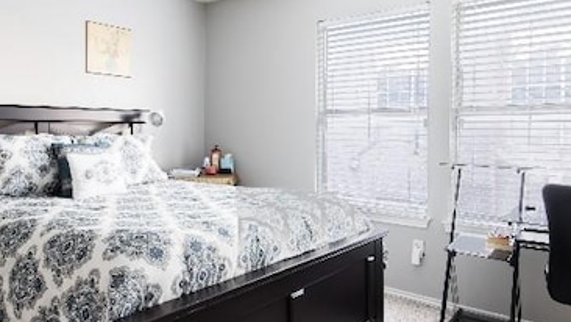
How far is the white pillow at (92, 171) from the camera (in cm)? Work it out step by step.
Endpoints: (70, 176), (123, 168)
True size ≈ 31.1 cm
Size in the image = sqrt((123 - 70)^2 + (176 - 168)^2) = 54 px
Focal length ≈ 500 px
Depth = focal length * true size / size in the image = 500 * 31.1 / 54 = 288.0 cm
